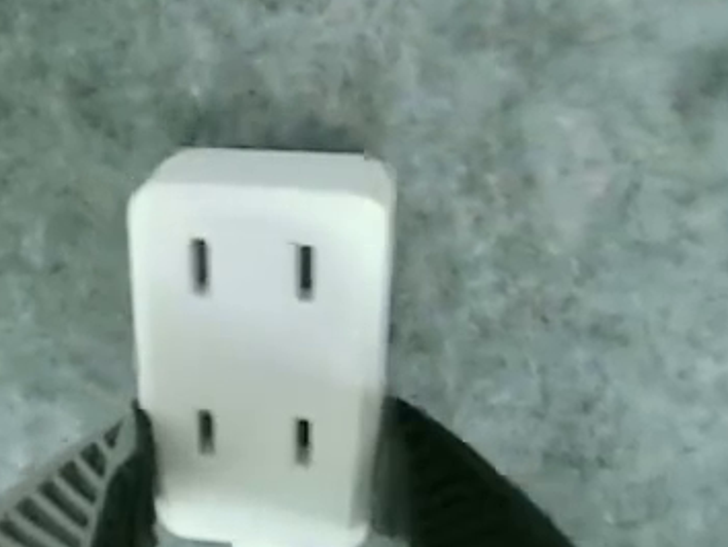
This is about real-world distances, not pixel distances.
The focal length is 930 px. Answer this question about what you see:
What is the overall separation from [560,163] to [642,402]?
0.107 feet

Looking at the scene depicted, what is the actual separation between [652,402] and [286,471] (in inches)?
1.84

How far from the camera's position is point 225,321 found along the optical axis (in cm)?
10.2

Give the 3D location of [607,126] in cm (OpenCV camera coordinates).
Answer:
(2.7, -1.7, 11.0)

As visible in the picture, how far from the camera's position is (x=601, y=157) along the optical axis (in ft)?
0.364

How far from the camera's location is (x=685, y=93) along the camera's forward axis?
0.358 ft

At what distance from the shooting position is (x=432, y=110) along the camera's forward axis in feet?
0.356

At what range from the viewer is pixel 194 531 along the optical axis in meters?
0.113

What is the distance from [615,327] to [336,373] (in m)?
0.036

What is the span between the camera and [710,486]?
125 mm

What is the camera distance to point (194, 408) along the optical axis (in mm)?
107

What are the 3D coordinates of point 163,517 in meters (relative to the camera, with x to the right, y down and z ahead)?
(-0.025, 0.030, 0.113)

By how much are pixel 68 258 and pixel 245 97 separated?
0.099 feet

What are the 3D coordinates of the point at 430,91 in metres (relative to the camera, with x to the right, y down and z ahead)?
(0.008, -0.021, 0.108)

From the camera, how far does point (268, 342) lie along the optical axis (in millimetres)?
103

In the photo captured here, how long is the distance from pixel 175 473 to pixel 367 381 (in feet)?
0.087

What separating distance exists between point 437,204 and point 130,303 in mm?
40

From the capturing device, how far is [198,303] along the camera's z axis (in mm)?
101
